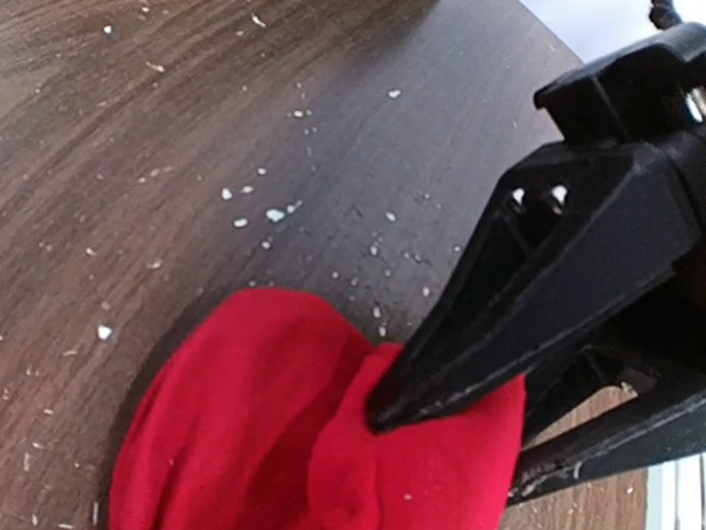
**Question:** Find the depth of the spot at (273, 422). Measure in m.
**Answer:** 0.103 metres from the camera.

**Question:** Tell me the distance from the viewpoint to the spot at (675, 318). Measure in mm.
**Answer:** The depth is 105 millimetres.

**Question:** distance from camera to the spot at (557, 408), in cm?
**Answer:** It's roughly 12.9 centimetres from the lens.

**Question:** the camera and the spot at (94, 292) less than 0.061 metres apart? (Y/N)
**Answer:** N.

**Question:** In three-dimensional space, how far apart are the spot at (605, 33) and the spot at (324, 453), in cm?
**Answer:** Best guess: 62.5 centimetres.

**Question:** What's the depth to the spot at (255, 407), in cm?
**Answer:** It's roughly 10.2 centimetres from the lens.

